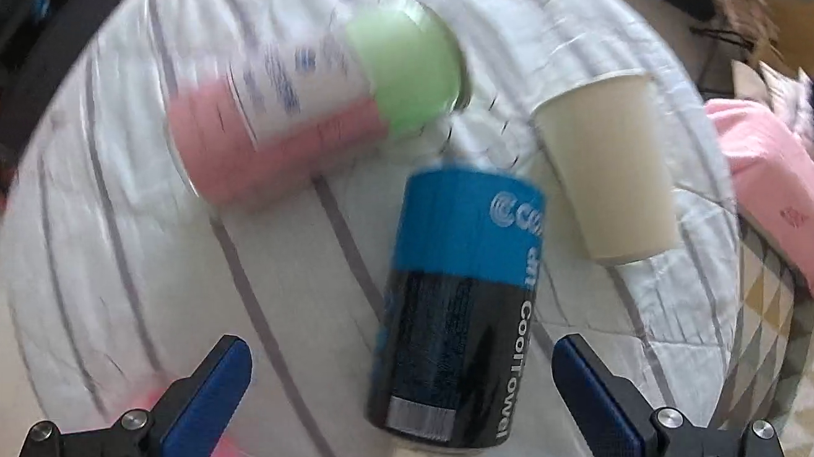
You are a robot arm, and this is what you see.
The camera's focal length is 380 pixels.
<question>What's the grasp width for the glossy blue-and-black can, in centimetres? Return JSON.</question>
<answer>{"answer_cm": 5.7}</answer>
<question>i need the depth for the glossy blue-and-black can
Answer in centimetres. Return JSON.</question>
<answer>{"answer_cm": 13.3}</answer>
